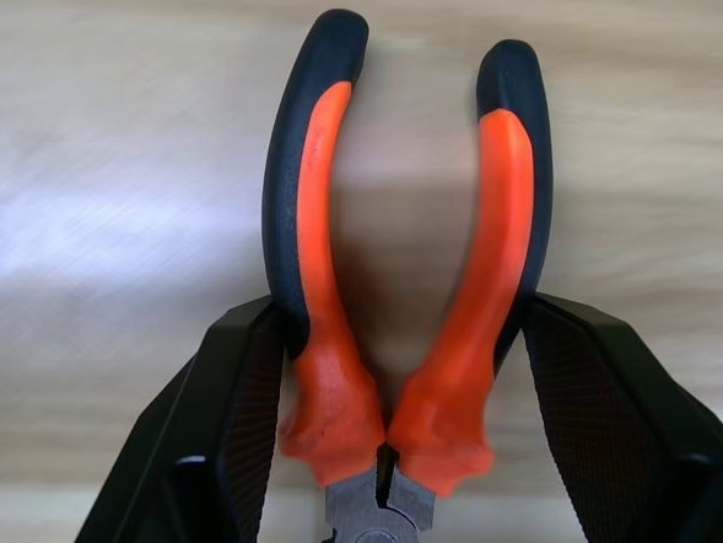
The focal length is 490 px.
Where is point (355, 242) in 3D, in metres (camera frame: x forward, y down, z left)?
(0.103, -0.006, 0.001)

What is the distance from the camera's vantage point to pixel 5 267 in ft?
0.324

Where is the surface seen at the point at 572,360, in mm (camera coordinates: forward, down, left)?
(78, 14, -34)

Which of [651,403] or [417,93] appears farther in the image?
[417,93]

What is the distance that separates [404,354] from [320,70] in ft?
0.198

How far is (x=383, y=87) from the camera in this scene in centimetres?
10.3

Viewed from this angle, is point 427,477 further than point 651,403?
Yes

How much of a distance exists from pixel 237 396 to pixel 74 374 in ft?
0.193

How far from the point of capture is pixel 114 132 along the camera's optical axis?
0.328ft

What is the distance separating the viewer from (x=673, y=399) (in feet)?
0.210

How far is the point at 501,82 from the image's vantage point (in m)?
0.091

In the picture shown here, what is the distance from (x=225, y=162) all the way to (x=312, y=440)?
0.059 m

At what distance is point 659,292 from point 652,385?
0.172ft

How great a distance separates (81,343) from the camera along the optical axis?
0.101 m

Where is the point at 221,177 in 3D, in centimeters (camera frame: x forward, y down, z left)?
(10.1, -2.0, 3.0)

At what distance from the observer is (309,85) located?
0.283 feet

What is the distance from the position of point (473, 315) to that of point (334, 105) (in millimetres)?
47

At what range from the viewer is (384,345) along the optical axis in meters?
0.106

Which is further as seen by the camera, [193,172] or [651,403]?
[193,172]

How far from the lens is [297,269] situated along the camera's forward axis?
87 millimetres

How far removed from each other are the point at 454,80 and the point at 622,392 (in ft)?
0.232
